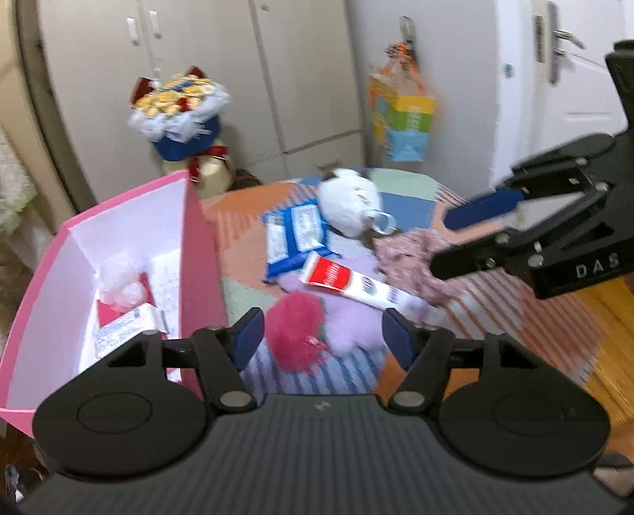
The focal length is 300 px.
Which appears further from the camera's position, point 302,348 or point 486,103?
point 486,103

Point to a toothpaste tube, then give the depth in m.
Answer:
(357,287), 0.250 m

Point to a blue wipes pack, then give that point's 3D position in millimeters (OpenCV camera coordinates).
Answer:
(295, 238), at (-28, -7, 340)

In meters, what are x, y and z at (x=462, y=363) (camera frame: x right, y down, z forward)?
(0.049, 0.041, 0.087)

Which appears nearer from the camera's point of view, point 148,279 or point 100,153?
point 148,279

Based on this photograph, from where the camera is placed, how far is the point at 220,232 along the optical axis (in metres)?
0.421

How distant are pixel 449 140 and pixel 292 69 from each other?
1.920ft

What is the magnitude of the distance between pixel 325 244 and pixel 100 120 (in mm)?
884

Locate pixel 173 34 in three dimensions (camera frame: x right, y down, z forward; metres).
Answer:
(-0.455, -0.651, 0.661)

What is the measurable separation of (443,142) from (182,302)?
2.602 feet

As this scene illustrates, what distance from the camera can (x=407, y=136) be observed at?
2.435 feet

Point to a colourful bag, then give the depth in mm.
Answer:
(400, 119), 708 mm

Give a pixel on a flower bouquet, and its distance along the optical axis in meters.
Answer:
[182,115], 0.597 meters

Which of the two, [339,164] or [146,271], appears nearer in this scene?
[146,271]

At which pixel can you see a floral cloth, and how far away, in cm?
[412, 258], 28.5 cm

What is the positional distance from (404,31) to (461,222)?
32.07 inches

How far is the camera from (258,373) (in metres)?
0.238

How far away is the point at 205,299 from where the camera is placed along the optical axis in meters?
0.232

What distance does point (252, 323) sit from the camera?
0.431ft

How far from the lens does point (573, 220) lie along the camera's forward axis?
0.294 feet

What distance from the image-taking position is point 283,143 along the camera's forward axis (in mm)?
1043

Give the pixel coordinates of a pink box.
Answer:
(200,254)

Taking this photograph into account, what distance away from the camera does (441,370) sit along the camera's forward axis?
0.073 metres
